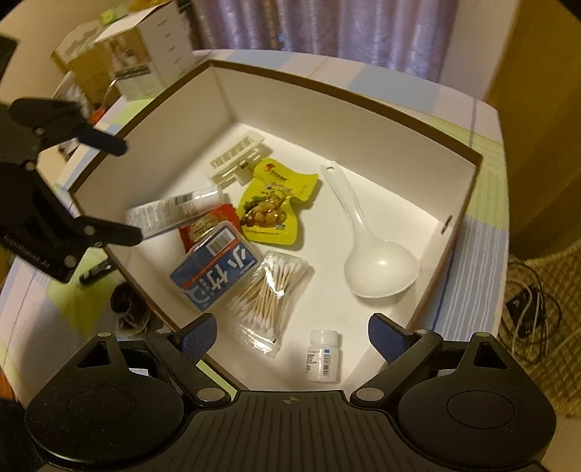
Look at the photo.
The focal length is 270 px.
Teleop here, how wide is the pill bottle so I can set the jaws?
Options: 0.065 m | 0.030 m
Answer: 0.030 m
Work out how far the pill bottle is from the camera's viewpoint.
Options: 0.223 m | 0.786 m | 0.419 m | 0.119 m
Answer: 0.223 m
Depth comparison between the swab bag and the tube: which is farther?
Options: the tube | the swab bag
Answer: the tube
